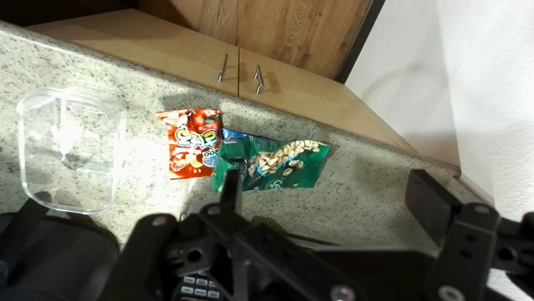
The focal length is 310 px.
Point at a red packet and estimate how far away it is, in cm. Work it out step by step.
Pixel: (192, 123)
Edge pixels: (168, 145), (221, 140)
Size in pixels = √((221 − 168)² + (145 − 140)²) = 53 px
Real size ≈ 9.0 cm
Distance = focal length × real size / size in pixels = 310 × 9.0 / 53 = 52.6 cm
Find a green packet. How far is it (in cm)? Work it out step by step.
Pixel: (277, 164)
Edge pixels: (216, 163), (322, 162)
Size in pixels = √((322 − 216)² + (163 − 162)²) = 106 px
Real size ≈ 18.3 cm
Distance = focal length × real size / size in pixels = 310 × 18.3 / 106 = 53.5 cm
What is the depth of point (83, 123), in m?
0.501
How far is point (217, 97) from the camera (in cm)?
50.4
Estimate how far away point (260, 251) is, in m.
0.086
